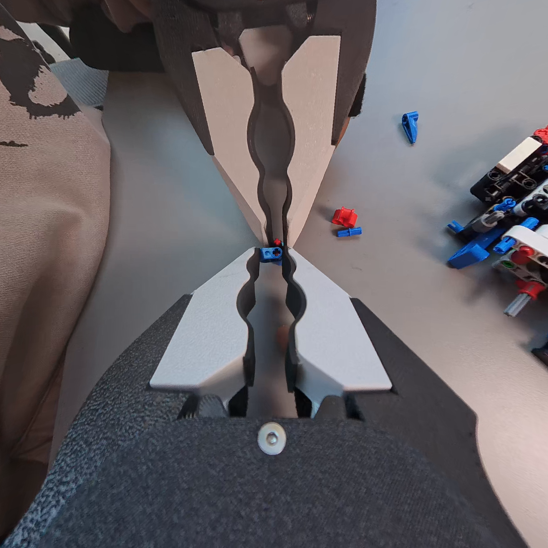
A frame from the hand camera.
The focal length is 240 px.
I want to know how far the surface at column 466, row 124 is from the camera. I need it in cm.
About 16.9 cm.
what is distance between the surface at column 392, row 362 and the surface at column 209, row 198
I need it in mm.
Roughly 165 mm.
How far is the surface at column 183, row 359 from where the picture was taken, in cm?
Looks like 7.0 cm.
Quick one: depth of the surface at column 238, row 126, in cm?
11.4 cm.
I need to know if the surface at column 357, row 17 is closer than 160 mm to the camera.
Yes.
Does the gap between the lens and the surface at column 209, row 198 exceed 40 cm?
No.
